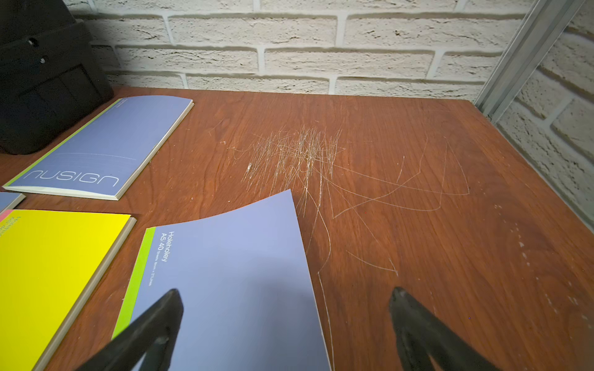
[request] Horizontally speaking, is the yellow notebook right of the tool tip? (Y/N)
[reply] N
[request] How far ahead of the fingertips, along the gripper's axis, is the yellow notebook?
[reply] about 80 millimeters
